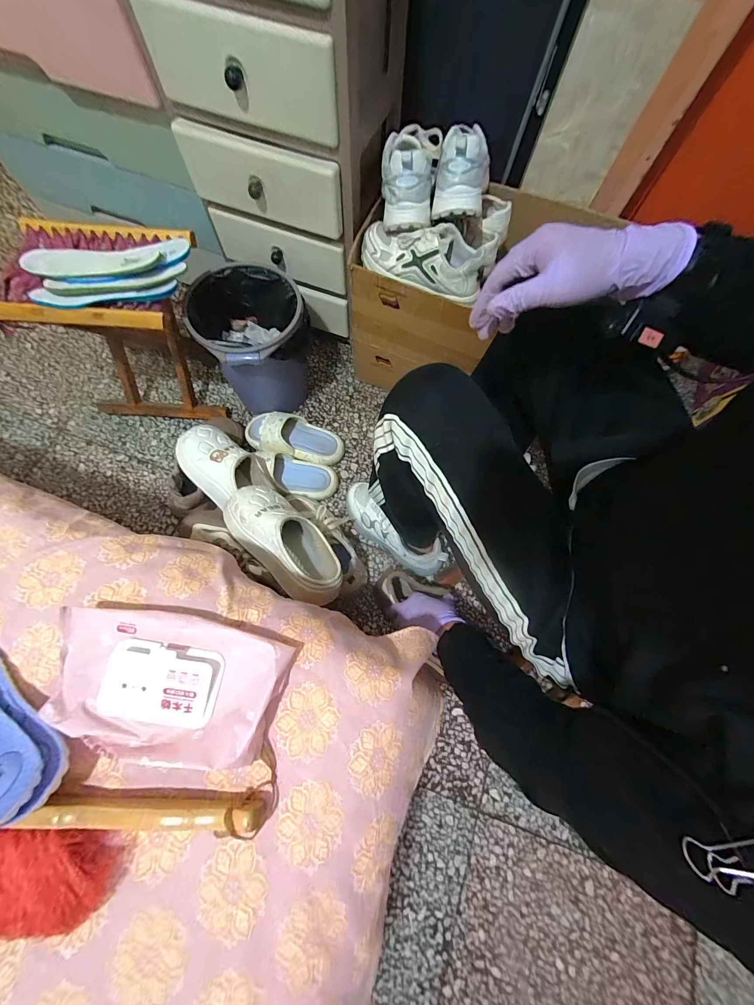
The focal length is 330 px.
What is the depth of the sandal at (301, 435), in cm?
80.1
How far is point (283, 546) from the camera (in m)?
0.53
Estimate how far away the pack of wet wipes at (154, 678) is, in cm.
29.7
